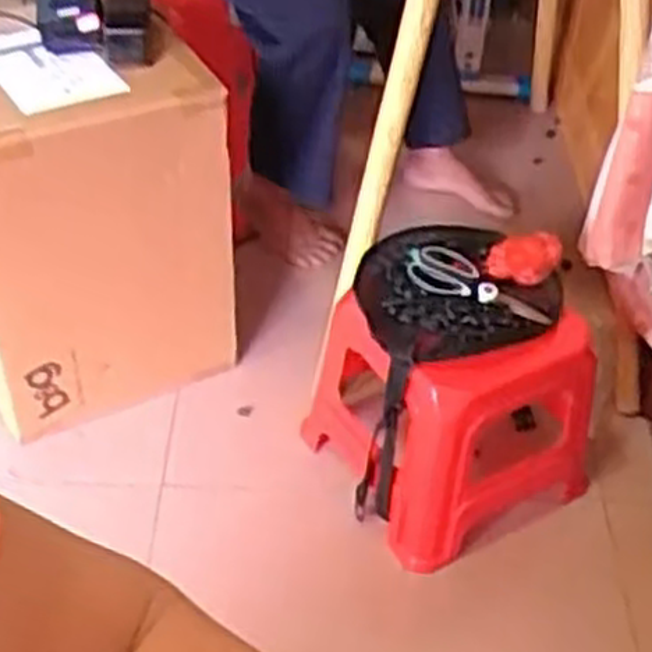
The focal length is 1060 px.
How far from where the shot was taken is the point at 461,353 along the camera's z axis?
1283 mm

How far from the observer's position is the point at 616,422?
162.7cm

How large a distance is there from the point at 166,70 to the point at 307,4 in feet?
0.75

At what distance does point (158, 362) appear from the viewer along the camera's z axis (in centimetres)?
165.0

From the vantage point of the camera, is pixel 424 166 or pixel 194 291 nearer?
pixel 194 291

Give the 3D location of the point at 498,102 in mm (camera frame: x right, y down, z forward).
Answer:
(391, -507, 2401)

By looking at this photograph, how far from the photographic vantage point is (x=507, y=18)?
2541 mm

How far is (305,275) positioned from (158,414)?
42.3 centimetres

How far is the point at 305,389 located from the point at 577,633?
0.54 m

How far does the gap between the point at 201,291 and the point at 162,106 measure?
337 millimetres

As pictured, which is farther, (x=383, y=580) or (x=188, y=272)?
(x=188, y=272)

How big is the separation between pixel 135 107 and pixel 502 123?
3.892 ft

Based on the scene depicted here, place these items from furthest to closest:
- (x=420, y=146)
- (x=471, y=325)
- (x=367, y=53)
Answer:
1. (x=367, y=53)
2. (x=420, y=146)
3. (x=471, y=325)

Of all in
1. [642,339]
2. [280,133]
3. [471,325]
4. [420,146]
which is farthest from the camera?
[420,146]

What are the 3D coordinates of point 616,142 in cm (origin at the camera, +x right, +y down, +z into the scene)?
(36.2, -22.8, 130.5)

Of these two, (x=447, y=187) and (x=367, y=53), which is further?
(x=367, y=53)

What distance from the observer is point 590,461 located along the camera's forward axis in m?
1.51

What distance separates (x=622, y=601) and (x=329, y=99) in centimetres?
84.1

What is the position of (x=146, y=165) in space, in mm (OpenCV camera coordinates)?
(-236, -213, 1431)

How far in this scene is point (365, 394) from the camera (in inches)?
60.91

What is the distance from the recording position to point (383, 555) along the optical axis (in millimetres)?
1400

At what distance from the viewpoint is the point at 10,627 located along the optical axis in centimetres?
32.1

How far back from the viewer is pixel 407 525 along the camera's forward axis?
1370mm
